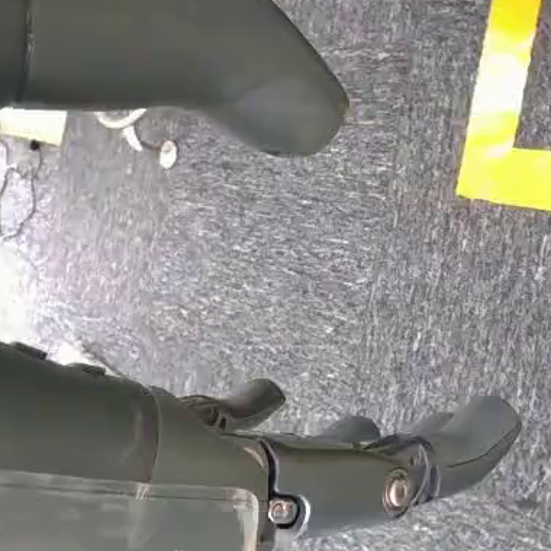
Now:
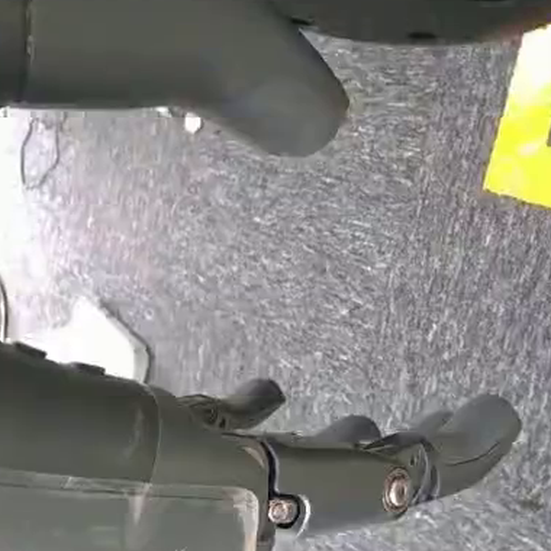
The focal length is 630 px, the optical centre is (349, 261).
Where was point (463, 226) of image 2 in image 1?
[439, 234]
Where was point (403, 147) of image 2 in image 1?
[376, 162]
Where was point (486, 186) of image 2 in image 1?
[458, 192]
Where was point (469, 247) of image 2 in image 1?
[446, 253]
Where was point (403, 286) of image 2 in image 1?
[385, 298]
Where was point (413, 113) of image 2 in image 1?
[384, 129]
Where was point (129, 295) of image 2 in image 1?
[112, 335]
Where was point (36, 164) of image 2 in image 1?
[13, 215]
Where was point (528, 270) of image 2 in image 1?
[506, 269]
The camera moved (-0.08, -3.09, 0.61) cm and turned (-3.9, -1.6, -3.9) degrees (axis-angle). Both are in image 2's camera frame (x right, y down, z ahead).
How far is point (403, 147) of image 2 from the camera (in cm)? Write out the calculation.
Match in image 1: (376, 162)
Lens distortion: small
Without the rotation = (376, 162) rotated by (3.9, 1.6, 3.9) degrees = (402, 120)
Shift in y = 120 - 147 = -27 px
Pixels from centre = 120 - 261 = -141 px
Depth = (focal length · move down - pixels from centre · move ahead) / shift = (630 · (-3.09) - (-141) · 0.61) / (-27) = (-1946.7 - (-86.01)) / (-27) = -1860.69 / (-27) = 68.9 cm
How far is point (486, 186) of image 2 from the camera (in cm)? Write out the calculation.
Match in image 1: (458, 192)
Lens distortion: small
Without the rotation = (458, 192) rotated by (3.9, 1.6, 3.9) degrees = (483, 156)
Shift in y = 156 - 186 = -30 px
Pixels from centre = 156 - 261 = -105 px
Depth = (focal length · move down - pixels from centre · move ahead) / shift = (630 · (-3.09) - (-105) · 0.61) / (-30) = (-1946.7 - (-64.05)) / (-30) = -1882.65 / (-30) = 62.8 cm
